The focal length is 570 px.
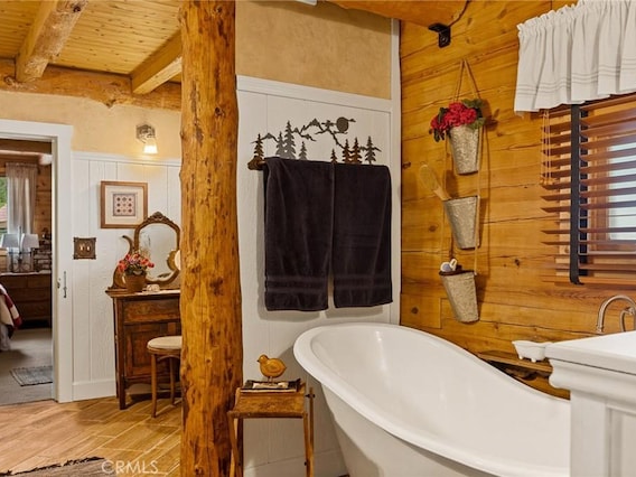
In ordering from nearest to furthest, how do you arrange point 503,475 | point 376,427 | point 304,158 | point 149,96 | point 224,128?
1. point 503,475
2. point 376,427
3. point 224,128
4. point 304,158
5. point 149,96

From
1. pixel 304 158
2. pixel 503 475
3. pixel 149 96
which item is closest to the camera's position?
pixel 503 475

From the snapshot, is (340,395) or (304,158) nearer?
(340,395)

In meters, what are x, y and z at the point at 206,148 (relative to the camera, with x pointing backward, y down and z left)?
(-2.57, -0.41, 0.50)

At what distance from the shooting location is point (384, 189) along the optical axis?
3200 mm

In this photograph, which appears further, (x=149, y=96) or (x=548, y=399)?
(x=149, y=96)

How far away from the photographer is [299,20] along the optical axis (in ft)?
10.2

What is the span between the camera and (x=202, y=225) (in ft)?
8.41

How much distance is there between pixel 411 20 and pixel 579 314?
1.74m

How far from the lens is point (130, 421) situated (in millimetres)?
4049

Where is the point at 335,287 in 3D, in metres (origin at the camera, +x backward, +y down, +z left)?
(-3.06, 0.26, -0.09)

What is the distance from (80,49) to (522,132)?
10.7 ft

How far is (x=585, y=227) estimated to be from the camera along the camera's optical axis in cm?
247

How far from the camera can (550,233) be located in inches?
100

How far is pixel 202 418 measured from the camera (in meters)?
2.52

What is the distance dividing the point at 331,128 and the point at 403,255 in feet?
2.83

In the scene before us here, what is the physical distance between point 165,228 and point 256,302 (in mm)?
2409

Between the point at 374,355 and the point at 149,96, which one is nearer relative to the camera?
the point at 374,355

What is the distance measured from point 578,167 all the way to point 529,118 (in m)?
0.39

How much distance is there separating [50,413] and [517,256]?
3.48 meters

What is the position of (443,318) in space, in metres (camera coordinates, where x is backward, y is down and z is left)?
(-3.16, 0.44, -0.69)

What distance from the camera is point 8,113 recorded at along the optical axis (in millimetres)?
4389

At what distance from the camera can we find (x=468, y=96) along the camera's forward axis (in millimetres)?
3011
